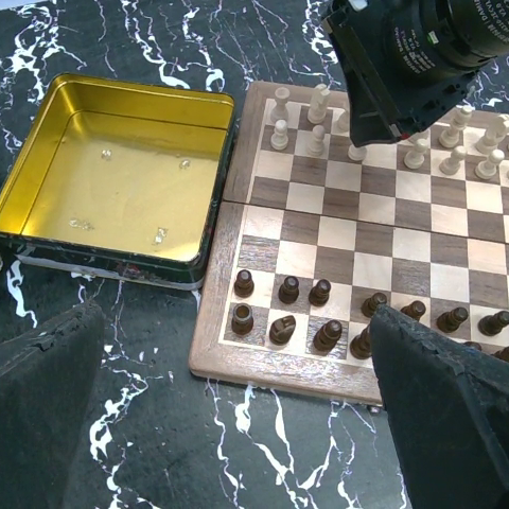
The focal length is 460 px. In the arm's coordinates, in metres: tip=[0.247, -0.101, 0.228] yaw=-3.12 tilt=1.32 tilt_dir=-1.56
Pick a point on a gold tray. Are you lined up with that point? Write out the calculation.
Gold tray: at (109, 190)
Going straight down, the gripper lands at: (233, 406)
Gap right in the picture ≈ -0.115 m
Gap up in the picture ≈ 0.191 m
Picture right, in the arm's axes = (cos(yaw), sin(yaw)) = (cos(-3.12), sin(-3.12)) = (-1.000, -0.022)
Picture up, in the arm's axes = (-sin(yaw), cos(yaw)) = (0.022, -1.000)
Move = gap right · picture right + gap up · picture up = -0.115 · (-1.000, -0.022) + 0.191 · (0.022, -1.000) = (0.119, -0.188) m
Goal = tip + move = (0.247, -0.101) + (0.119, -0.188) = (0.366, -0.289) m
Distance to move = √(0.119² + (-0.188)²) = 0.222 m
Lined up (within 0.02 m)? 0.222 ≥ 0.02, so no
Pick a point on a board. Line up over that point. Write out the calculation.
Board: at (427, 235)
Going straight down, the gripper lands at: (233, 406)
Gap right in the picture ≈ 0.160 m
Gap up in the picture ≈ 0.132 m
Picture right, in the arm's axes = (cos(yaw), sin(yaw)) = (cos(-3.12), sin(-3.12)) = (-1.000, -0.022)
Picture up, in the arm's axes = (-sin(yaw), cos(yaw)) = (0.022, -1.000)
Move = gap right · picture right + gap up · picture up = 0.160 · (-1.000, -0.022) + 0.132 · (0.022, -1.000) = (-0.157, -0.136) m
Goal = tip + move = (0.247, -0.101) + (-0.157, -0.136) = (0.090, -0.237) m
Distance to move = √((-0.157)² + (-0.136)²) = 0.208 m
Lined up before moving (within 0.02 m)? 0.208 ≥ 0.02, so no
